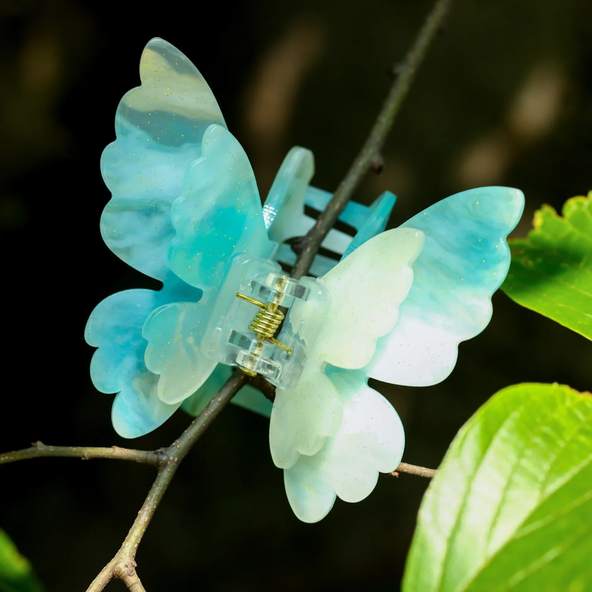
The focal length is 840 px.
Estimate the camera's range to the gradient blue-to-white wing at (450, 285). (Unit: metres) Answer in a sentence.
The gradient blue-to-white wing at (450, 285) sits 0.156 metres from the camera.
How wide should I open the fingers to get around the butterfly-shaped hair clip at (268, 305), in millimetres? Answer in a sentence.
The butterfly-shaped hair clip at (268, 305) measures 72 millimetres across.
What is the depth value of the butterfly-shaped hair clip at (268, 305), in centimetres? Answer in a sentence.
The z-distance from the camera to the butterfly-shaped hair clip at (268, 305) is 15.6 centimetres.
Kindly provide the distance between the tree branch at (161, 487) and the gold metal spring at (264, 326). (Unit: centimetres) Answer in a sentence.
The real-world distance between the tree branch at (161, 487) and the gold metal spring at (264, 326) is approximately 3.7 centimetres.
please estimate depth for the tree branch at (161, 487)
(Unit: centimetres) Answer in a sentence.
The z-distance from the camera to the tree branch at (161, 487) is 16.2 centimetres.
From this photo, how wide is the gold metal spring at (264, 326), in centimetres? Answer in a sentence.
Measured across, the gold metal spring at (264, 326) comes to 0.5 centimetres.
